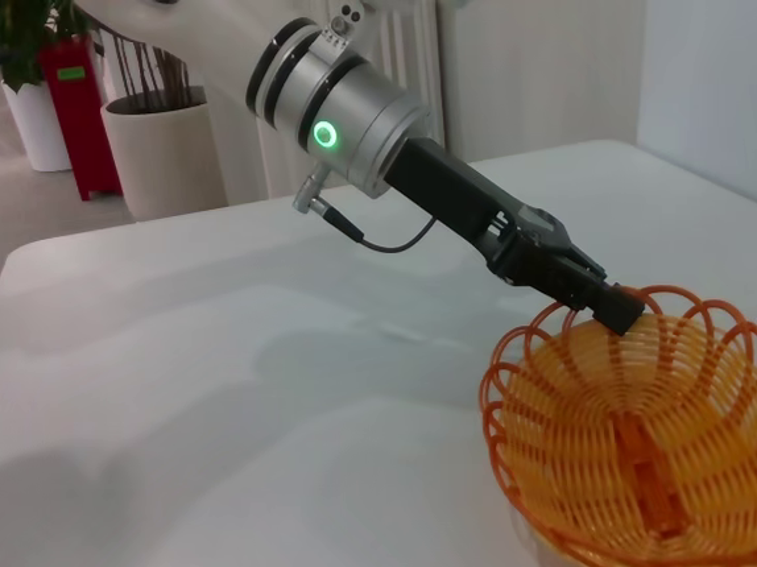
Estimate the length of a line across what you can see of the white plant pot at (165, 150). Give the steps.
Actual size ≈ 25.9 cm
Edge pixels: (117, 164), (213, 143)
Size in the image = √((213 - 117)² + (164 - 143)²) = 98 px
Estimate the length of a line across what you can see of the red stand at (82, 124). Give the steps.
Actual size ≈ 49.0 cm
Edge pixels: (63, 41), (98, 191)
Size in the image = √((98 - 63)² + (191 - 41)²) = 154 px
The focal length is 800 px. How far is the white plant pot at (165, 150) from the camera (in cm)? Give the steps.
Distance from the camera = focal length × actual size / size in the image = 800 × 25.9 / 98 = 211.4 cm
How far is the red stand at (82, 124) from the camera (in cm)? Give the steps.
Distance from the camera = focal length × actual size / size in the image = 800 × 49.0 / 154 = 254.5 cm
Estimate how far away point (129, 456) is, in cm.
42.9
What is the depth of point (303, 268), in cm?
62.6
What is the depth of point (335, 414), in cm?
44.6
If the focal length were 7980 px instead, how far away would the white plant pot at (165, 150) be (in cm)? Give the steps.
Distance from the camera = focal length × actual size / size in the image = 7980 × 25.9 / 98 = 2109.0 cm
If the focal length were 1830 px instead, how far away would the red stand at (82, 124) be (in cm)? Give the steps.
Distance from the camera = focal length × actual size / size in the image = 1830 × 49.0 / 154 = 582.3 cm
